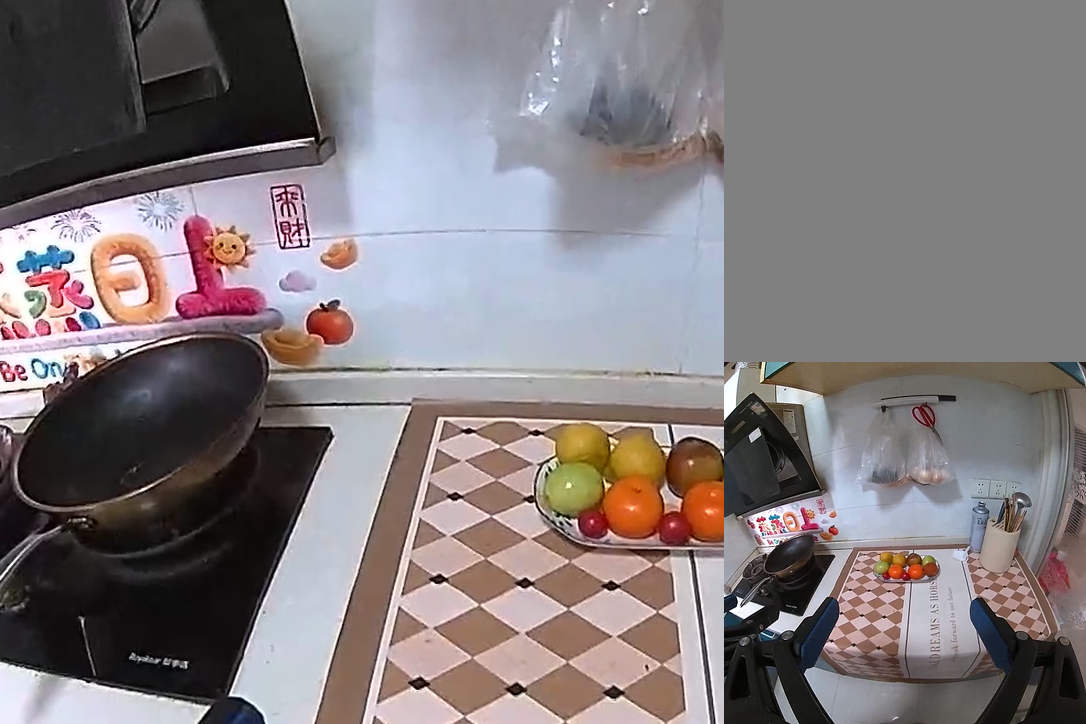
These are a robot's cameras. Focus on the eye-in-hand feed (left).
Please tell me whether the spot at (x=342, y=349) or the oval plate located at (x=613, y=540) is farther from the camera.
spot at (x=342, y=349)
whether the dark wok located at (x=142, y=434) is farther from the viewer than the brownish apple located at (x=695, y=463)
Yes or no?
yes
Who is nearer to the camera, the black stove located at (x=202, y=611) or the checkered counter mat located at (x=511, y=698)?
checkered counter mat
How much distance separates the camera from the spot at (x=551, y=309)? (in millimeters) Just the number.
801
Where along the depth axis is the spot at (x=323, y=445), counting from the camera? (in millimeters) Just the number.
855
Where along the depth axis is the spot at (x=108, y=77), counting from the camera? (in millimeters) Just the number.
530
